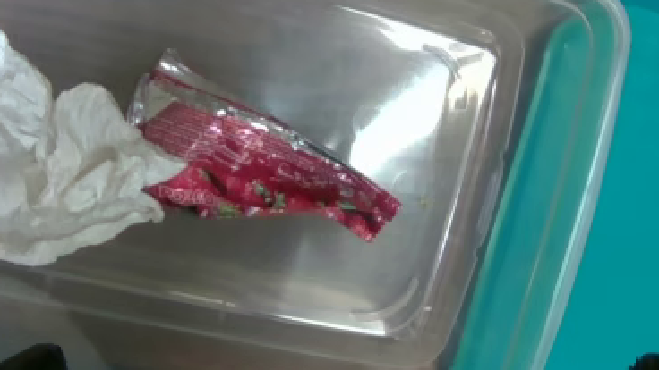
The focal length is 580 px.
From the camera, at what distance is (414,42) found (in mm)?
291

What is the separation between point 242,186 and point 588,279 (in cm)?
19.5

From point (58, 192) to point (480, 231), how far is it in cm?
20.3

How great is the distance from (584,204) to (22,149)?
235 millimetres

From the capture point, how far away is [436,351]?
31.6cm

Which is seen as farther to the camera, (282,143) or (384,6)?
(384,6)

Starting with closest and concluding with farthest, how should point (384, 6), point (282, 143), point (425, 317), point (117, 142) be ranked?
point (117, 142), point (282, 143), point (384, 6), point (425, 317)

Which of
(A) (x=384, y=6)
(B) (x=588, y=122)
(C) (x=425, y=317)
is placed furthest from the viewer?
(C) (x=425, y=317)

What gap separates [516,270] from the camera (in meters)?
0.30

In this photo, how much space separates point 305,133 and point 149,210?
85 millimetres

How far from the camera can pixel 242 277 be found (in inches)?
11.89

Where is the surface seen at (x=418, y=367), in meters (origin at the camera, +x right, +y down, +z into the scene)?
(0.048, 0.099, 0.317)

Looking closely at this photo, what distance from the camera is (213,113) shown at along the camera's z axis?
251mm

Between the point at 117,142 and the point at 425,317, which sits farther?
the point at 425,317

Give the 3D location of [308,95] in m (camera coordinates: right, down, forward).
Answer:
(-0.010, -0.045, 0.291)

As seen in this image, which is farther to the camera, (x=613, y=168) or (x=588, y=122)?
(x=613, y=168)

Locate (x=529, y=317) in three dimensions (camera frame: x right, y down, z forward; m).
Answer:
(0.074, 0.049, 0.214)

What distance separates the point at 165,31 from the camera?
0.28 meters

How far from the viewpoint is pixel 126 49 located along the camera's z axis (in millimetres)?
281

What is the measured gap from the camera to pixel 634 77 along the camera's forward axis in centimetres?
30.1

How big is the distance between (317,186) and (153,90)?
8.5 centimetres

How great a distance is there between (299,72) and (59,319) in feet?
0.56

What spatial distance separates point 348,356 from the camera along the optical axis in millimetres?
313
